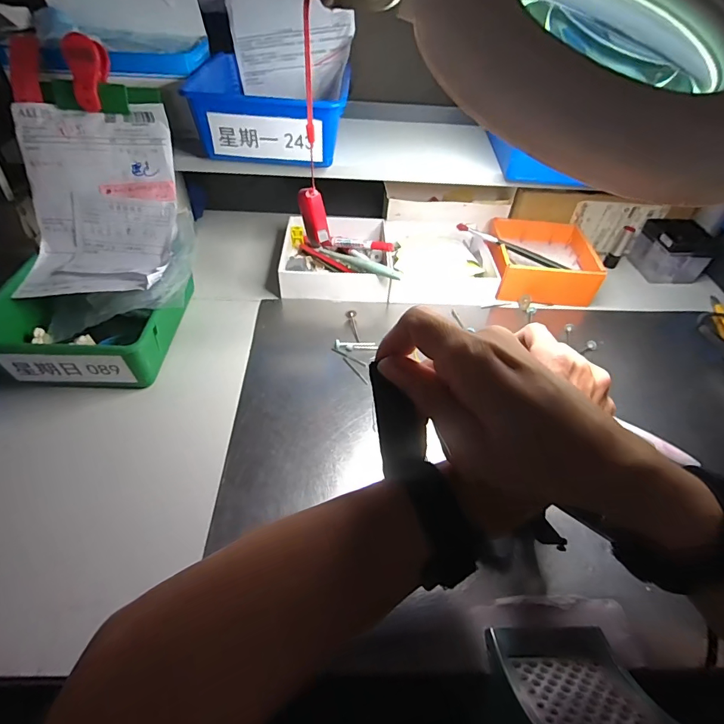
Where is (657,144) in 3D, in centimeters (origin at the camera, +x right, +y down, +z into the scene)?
(14.2, -10.4, 19.9)

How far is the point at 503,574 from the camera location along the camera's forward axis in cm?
30.7

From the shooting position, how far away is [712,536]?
0.171m

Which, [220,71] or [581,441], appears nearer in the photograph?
[581,441]

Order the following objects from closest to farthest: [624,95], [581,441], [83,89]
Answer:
[581,441] < [624,95] < [83,89]

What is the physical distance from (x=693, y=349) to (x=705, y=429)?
9.2 cm

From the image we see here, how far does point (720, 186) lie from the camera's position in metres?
0.201

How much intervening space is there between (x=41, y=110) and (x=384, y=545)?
506 mm

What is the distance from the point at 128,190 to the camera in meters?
0.428

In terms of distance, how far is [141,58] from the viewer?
418mm

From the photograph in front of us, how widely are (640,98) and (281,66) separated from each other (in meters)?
0.448

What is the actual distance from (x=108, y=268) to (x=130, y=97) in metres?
0.165

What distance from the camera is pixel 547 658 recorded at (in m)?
0.261

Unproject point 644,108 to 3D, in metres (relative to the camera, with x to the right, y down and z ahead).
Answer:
(0.135, -0.121, 0.198)

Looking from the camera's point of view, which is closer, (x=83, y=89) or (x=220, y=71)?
(x=83, y=89)

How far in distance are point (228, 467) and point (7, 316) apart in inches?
10.55

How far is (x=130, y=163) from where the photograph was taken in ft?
1.382

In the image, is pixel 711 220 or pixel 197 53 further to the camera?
pixel 711 220

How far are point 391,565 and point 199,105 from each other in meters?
0.432

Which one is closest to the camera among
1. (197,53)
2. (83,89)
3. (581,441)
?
(581,441)

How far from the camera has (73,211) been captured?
1.421ft

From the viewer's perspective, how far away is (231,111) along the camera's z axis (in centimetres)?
40.3

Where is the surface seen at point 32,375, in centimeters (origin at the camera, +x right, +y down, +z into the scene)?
(-30.7, 1.3, 38.7)
